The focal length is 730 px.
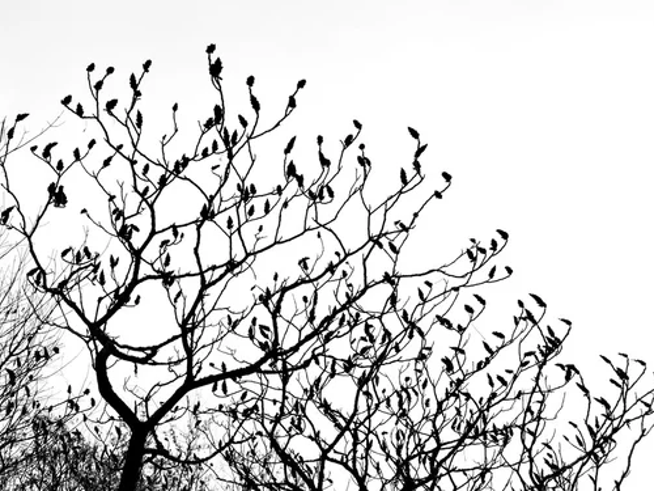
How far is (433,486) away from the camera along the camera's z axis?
16.2 ft

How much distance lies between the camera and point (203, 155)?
4822mm

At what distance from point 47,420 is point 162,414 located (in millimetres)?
4184

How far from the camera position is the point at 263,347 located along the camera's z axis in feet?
17.1

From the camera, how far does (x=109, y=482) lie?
31.3ft

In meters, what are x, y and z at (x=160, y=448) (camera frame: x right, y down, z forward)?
(-1.12, 1.37, 4.94)

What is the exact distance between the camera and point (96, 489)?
10.4 metres

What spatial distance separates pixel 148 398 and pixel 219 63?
2392 millimetres

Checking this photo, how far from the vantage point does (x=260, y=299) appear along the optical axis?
17.2 feet

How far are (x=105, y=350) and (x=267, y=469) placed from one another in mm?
1418

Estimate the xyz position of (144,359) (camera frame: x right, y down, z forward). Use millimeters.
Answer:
(-1185, 739, 4762)

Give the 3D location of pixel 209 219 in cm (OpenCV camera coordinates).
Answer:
(-77, -17, 482)

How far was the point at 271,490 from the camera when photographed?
5.03 m

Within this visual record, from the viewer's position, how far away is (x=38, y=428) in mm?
8469

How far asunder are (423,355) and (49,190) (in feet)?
9.38

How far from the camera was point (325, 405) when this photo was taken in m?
5.55
